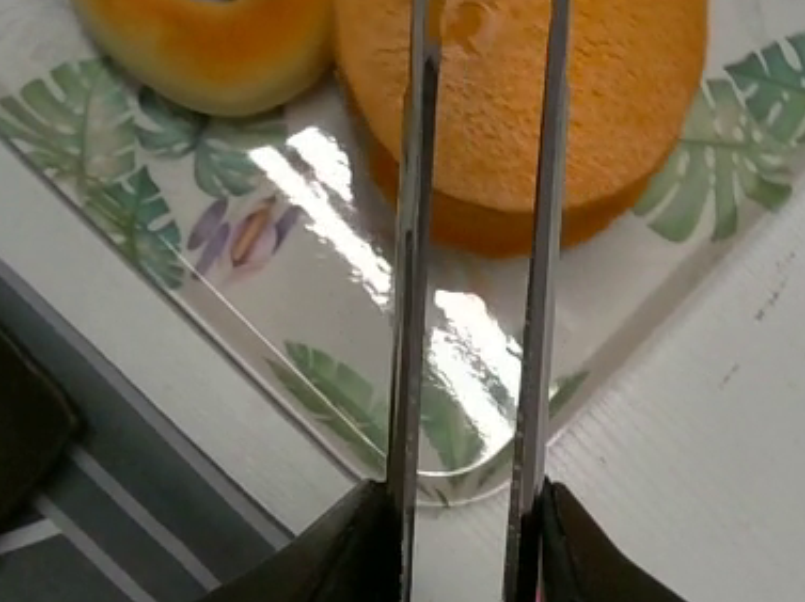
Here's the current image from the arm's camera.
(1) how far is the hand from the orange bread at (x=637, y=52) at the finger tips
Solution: 15.6 centimetres
